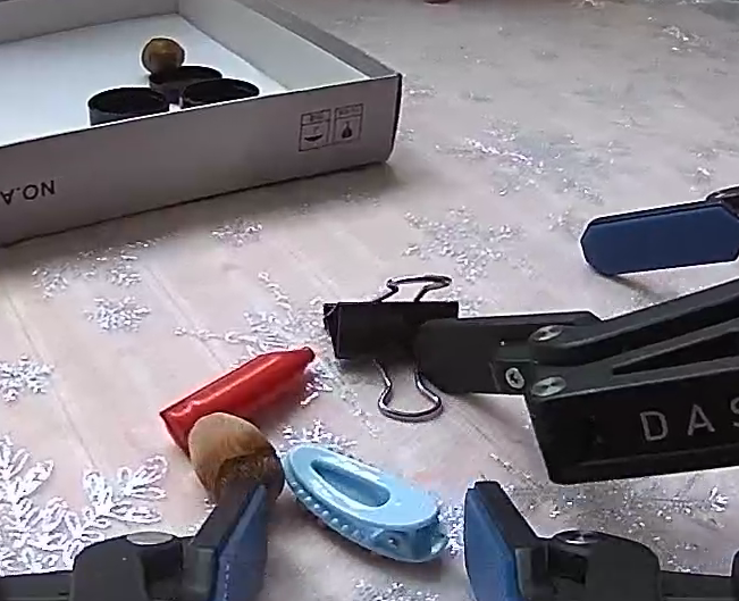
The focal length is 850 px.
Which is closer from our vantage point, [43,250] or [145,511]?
[145,511]

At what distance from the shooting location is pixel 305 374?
0.22 metres

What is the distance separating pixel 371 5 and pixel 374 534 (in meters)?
0.42

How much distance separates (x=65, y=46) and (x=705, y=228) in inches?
13.07

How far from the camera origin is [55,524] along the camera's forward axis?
0.17 meters

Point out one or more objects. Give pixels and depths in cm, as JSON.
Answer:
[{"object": "black binder clip", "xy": [386, 325], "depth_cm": 21.9}, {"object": "white cardboard tray", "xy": [38, 200], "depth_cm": 25.0}, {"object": "light blue clip", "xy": [363, 498], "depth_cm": 17.3}, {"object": "brown nut", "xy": [231, 447], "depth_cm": 17.4}, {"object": "red cap", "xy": [242, 384], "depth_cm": 19.6}]

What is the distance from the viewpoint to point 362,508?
168 mm

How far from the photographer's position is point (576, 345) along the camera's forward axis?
16.7cm

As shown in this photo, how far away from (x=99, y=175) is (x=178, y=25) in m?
0.22

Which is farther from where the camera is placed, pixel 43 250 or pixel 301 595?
pixel 43 250

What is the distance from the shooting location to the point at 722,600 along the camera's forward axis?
3.51 inches

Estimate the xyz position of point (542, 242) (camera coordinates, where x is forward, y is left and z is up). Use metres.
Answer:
(0.290, -0.060, 0.020)

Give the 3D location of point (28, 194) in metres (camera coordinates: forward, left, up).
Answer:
(0.248, 0.106, 0.033)

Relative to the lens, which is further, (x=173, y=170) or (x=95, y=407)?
(x=173, y=170)

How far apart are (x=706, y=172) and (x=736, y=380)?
0.25 metres

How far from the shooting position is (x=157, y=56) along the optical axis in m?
0.38

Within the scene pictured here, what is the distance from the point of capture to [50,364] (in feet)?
0.69

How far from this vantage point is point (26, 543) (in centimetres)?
16.5
